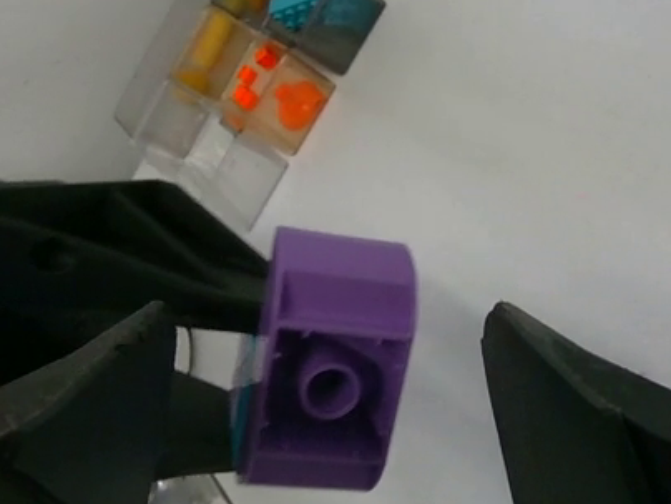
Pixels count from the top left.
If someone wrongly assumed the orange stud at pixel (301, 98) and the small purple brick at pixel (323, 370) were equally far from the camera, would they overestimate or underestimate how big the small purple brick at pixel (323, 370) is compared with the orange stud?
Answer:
overestimate
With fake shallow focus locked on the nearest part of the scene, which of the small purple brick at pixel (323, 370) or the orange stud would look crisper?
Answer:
the small purple brick
